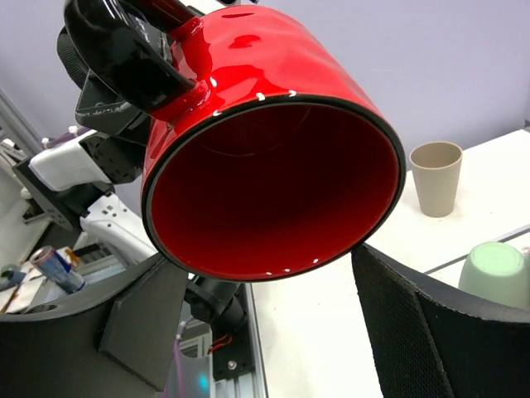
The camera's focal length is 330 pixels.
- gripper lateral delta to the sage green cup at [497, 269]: Right 25 cm
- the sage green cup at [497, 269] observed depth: 35 cm
